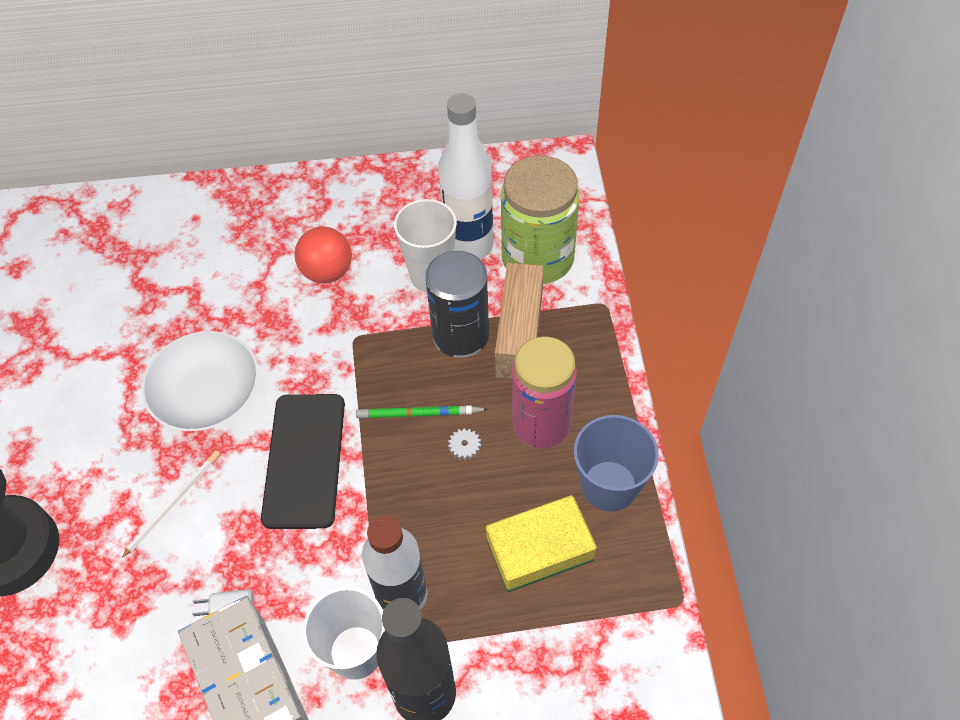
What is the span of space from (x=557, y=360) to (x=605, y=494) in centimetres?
14.1

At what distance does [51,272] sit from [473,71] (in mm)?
579

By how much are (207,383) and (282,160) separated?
36.3 centimetres

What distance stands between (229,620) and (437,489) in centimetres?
25.7

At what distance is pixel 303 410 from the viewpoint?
1.097 meters

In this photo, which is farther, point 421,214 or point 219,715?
point 421,214

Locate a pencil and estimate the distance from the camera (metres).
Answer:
(171,503), 1.043 metres

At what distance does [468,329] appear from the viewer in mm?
1086

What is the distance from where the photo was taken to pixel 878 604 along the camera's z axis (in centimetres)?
128.3

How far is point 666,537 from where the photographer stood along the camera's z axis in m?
1.015

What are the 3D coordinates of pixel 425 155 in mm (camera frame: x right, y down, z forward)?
(-72, -271, 1308)

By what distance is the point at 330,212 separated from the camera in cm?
126.0

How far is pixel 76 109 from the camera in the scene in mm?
1221

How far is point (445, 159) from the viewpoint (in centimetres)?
108.9

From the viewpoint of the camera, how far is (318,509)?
1034 mm

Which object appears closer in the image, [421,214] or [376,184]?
[421,214]

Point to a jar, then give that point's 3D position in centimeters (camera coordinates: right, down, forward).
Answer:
(540, 215), at (6.6, -15.8, 108.2)

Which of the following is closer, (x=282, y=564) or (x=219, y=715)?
(x=219, y=715)

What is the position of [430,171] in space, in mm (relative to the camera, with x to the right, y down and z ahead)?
(-65, -247, 1293)
